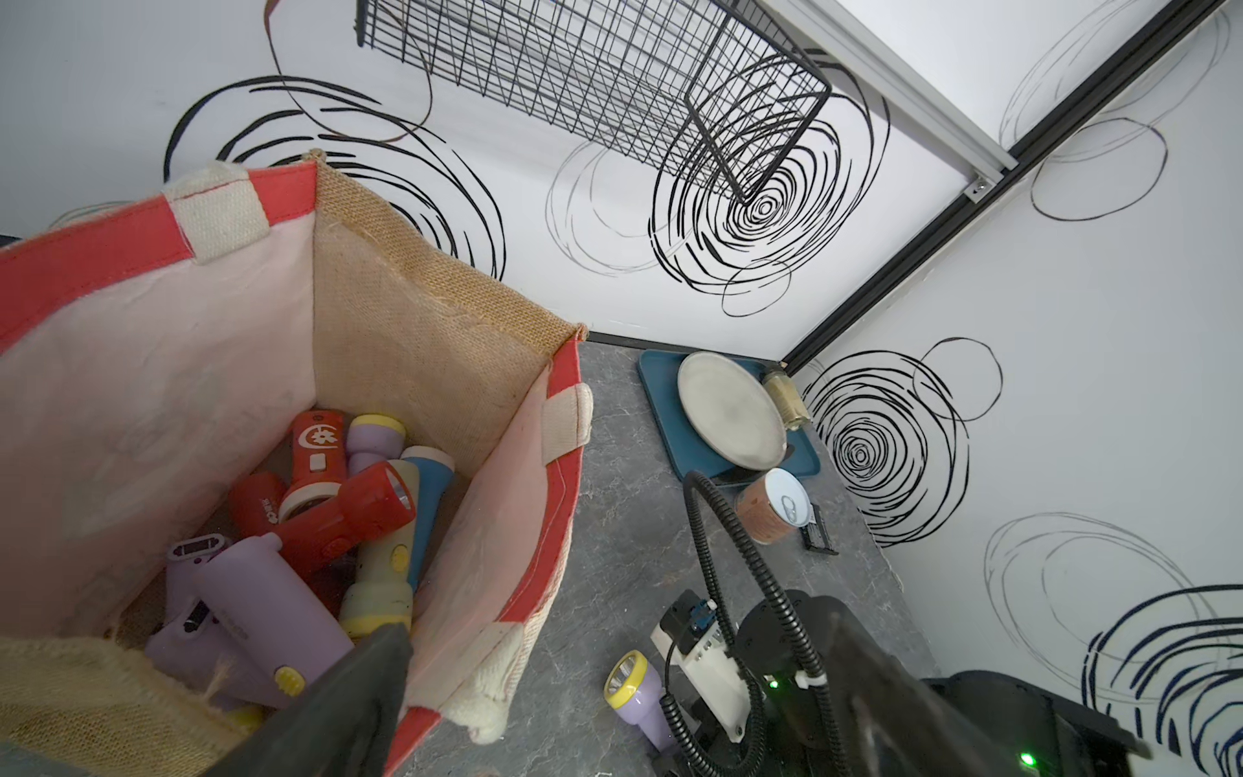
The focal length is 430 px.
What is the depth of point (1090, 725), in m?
0.207
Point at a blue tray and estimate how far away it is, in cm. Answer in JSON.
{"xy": [688, 449], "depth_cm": 60.3}
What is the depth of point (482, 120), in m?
0.429
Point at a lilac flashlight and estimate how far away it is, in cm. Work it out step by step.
Pixel: (632, 686)
Edges: (626, 722), (662, 691)
Size in pixels = √((662 - 626)² + (722 - 691)²) = 48 px
Real size ≈ 3.9 cm
Distance from the camera = focal length · real size / size in pixels = 430 · 3.9 / 48 = 34.9 cm
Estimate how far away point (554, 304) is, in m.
0.630
